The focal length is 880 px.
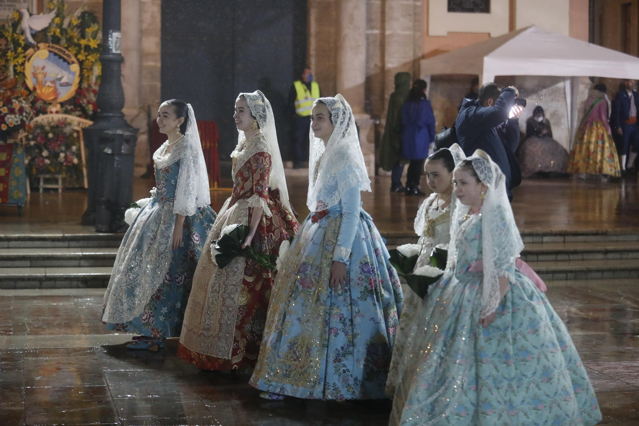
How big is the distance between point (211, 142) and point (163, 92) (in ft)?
8.47

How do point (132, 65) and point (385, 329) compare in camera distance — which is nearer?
point (385, 329)

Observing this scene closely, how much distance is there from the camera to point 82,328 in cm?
618

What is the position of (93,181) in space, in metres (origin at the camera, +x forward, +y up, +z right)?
(8.80, 0.32, -2.25)

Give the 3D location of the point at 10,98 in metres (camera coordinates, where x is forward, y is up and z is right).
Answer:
(11.35, 1.47, -3.97)

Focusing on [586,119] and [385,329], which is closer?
[385,329]

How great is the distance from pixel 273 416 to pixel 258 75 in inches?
452

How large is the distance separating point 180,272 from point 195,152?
75 cm

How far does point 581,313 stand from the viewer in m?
6.85

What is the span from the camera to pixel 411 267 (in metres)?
4.30

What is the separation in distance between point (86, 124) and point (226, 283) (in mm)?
7745

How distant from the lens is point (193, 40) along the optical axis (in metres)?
14.9

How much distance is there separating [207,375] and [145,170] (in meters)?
9.47

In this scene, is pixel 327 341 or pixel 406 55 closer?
pixel 327 341

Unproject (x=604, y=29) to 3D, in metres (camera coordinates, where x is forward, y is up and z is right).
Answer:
(18.69, 3.87, 6.03)

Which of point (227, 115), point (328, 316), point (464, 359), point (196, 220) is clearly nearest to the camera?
point (464, 359)

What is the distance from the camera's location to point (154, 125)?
42.9 ft

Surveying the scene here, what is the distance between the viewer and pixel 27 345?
5617mm

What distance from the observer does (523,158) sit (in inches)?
619

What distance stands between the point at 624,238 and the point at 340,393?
5.64 meters

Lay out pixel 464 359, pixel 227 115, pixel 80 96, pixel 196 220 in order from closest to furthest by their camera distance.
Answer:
pixel 464 359, pixel 196 220, pixel 80 96, pixel 227 115

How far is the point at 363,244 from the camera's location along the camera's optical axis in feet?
14.7

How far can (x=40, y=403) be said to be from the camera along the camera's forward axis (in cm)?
443
